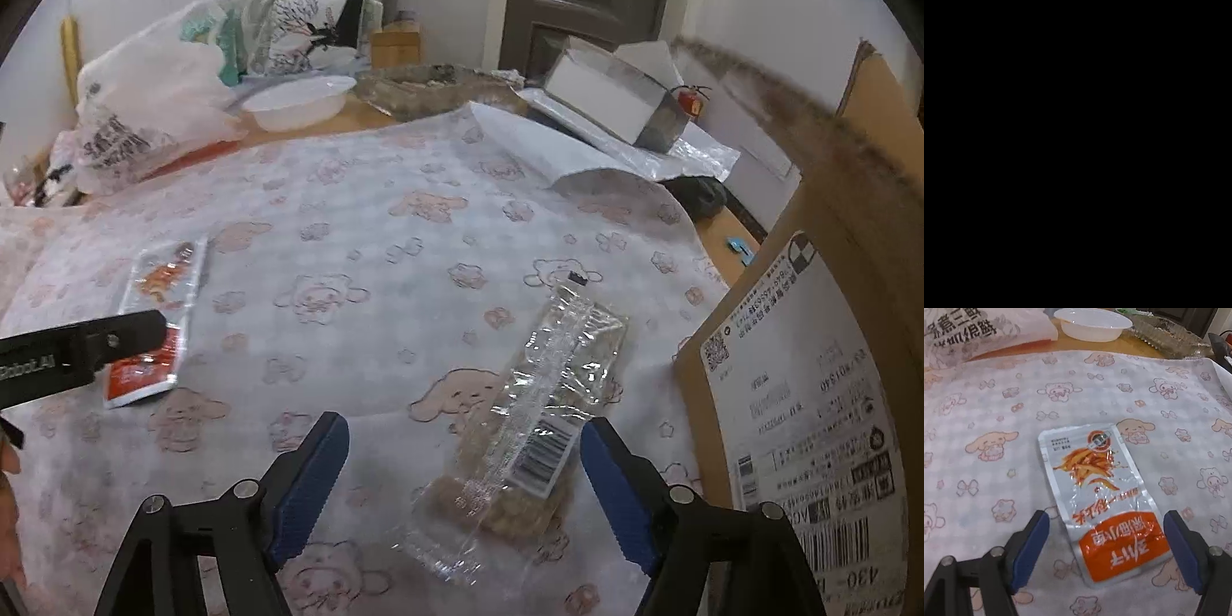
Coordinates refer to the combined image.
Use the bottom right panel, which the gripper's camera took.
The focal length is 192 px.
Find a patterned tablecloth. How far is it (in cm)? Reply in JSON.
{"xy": [951, 425], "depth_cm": 14.0}
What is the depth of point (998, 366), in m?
0.20
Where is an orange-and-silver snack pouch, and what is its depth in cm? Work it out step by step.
Pixel: (1104, 504)
Edge pixels: (1059, 514), (1144, 484)
Apparent size = √((1144 - 1059)² + (514 - 484)²) = 90 px
Actual size ≈ 6.7 cm
Depth = focal length · actual size / apparent size = 192 · 6.7 / 90 = 14.3 cm
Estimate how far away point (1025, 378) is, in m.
0.19
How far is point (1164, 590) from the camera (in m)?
0.11
